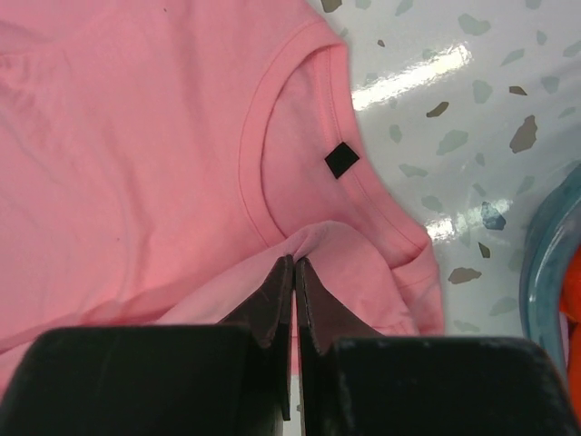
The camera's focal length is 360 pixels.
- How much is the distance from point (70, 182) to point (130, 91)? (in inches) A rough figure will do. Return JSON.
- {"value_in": 4}
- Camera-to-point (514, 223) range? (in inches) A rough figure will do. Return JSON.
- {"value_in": 9}
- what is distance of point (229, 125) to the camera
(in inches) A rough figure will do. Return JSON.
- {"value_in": 10}
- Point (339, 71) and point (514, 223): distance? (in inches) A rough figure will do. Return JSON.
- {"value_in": 6}
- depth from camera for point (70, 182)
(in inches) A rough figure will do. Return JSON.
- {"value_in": 11}
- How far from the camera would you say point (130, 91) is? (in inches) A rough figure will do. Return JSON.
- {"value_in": 10}
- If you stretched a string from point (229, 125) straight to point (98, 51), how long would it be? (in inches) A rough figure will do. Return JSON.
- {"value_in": 4}
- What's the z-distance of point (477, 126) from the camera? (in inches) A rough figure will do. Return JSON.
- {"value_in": 9}
